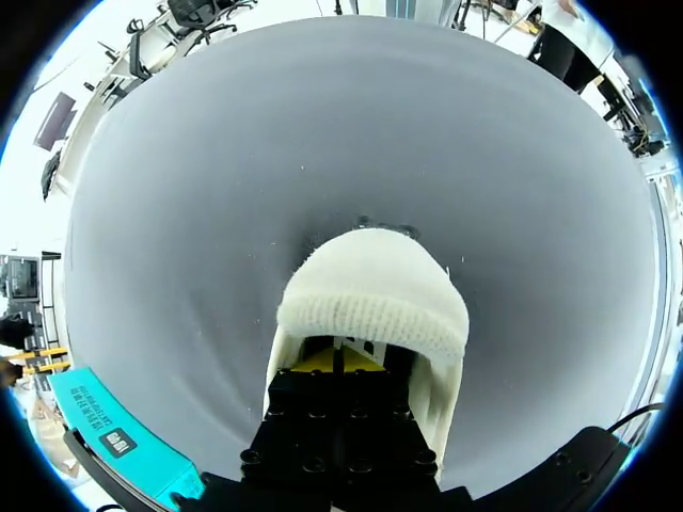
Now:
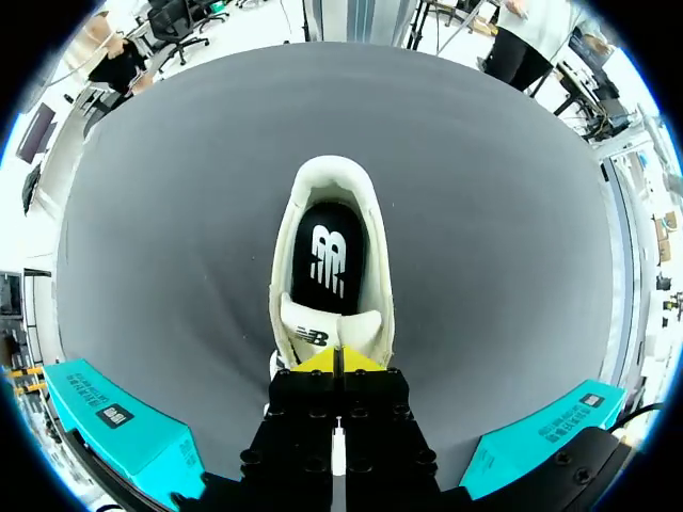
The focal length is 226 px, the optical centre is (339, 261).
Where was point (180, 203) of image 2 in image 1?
[169, 227]
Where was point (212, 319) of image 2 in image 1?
[211, 381]
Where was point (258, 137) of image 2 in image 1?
[268, 137]
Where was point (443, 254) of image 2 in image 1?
[511, 330]
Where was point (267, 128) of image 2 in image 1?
[281, 124]
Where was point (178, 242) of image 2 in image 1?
[167, 280]
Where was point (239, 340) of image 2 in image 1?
[243, 410]
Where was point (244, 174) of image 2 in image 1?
[246, 194]
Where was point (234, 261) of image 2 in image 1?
[232, 321]
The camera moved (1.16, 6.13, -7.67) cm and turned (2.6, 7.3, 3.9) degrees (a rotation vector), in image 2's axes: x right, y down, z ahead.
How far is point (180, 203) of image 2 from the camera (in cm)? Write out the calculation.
In image 1: (169, 227)
Lens distortion: too large to triangulate
Depth ≈ 23.2 cm
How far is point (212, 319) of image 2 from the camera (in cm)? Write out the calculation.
In image 1: (211, 381)
Lens distortion: too large to triangulate
Depth ≈ 21.8 cm
